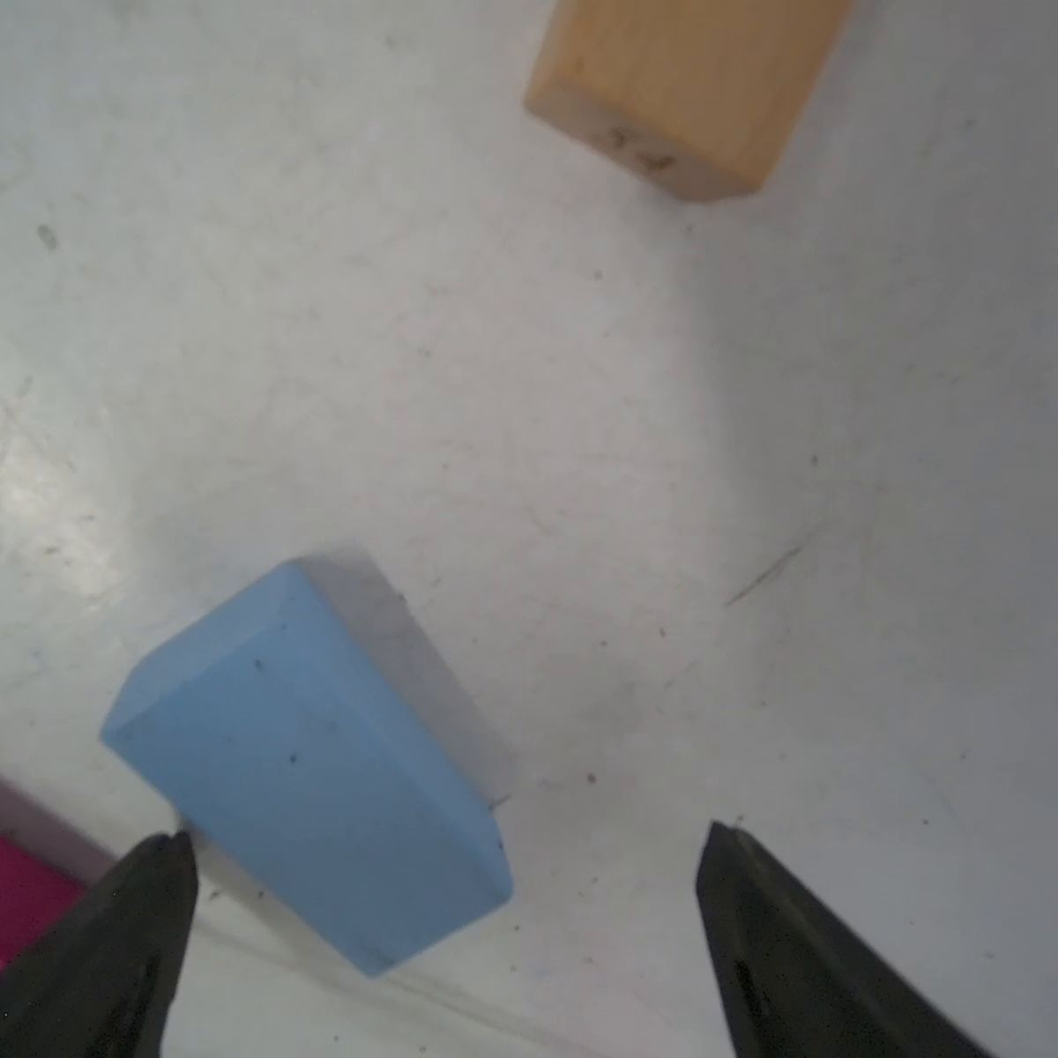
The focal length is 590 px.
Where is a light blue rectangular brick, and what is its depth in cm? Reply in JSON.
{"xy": [257, 721], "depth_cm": 7.7}
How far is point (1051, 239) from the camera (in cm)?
8.3
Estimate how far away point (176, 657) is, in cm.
7.9
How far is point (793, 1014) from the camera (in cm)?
7.5
